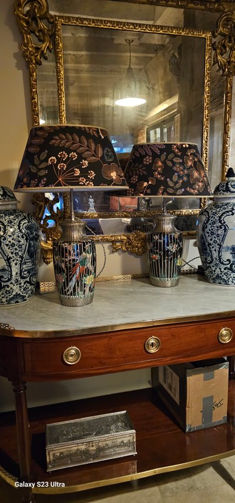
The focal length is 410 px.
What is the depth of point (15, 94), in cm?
212.7
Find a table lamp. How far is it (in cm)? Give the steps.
Location: (69, 174)
Edge pixels: (67, 126), (77, 306)
Size in pixels = sqrt((77 - 67)^2 + (306 - 126)^2) = 180 px
Actual size ≈ 74.0 cm
Distance = focal length * actual size / size in pixels = 410 * 74.0 / 180 = 168.6 cm
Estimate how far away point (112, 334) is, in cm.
170.4
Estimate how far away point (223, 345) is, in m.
1.870
